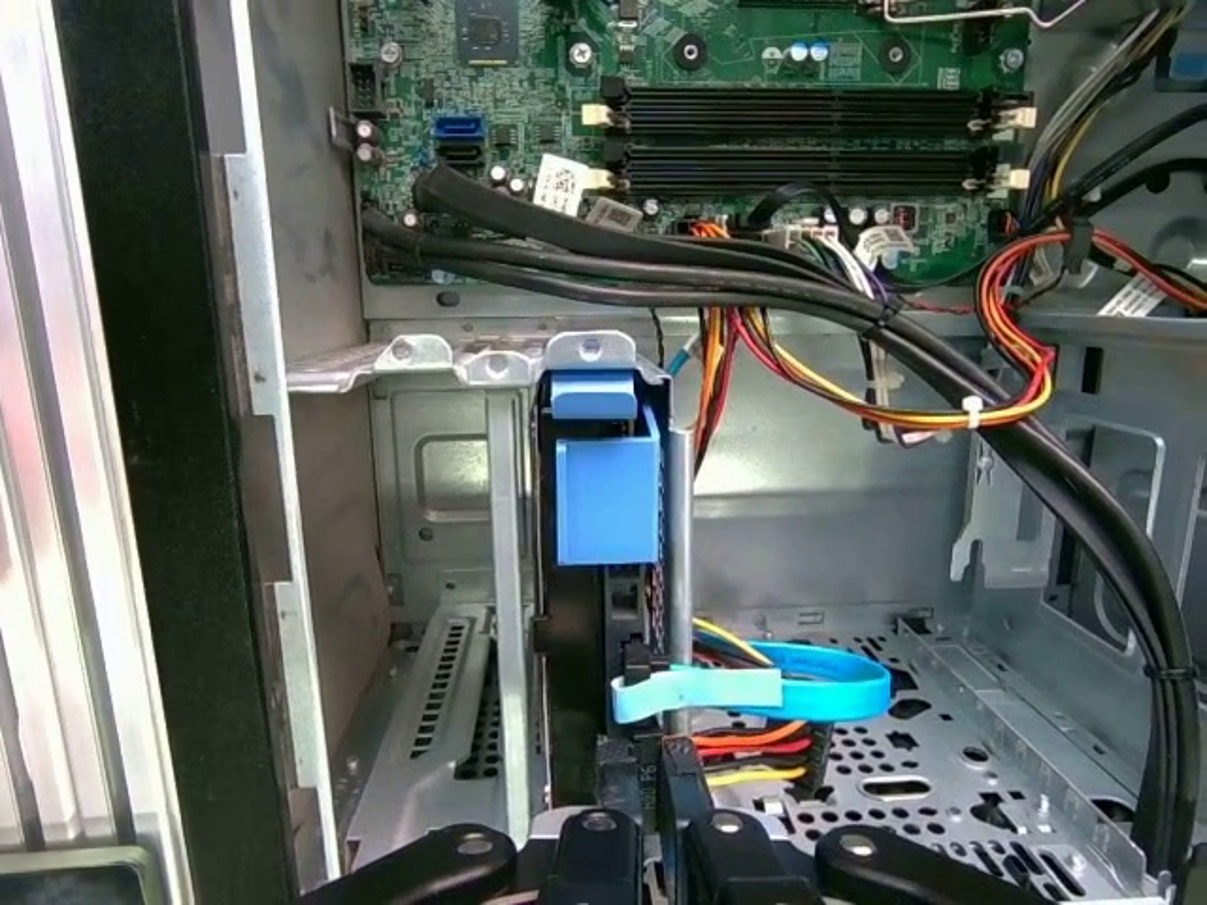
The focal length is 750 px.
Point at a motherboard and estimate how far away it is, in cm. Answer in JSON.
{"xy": [702, 104], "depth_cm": 26.3}
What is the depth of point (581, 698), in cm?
16.6
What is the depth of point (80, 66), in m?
0.114
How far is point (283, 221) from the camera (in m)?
0.206
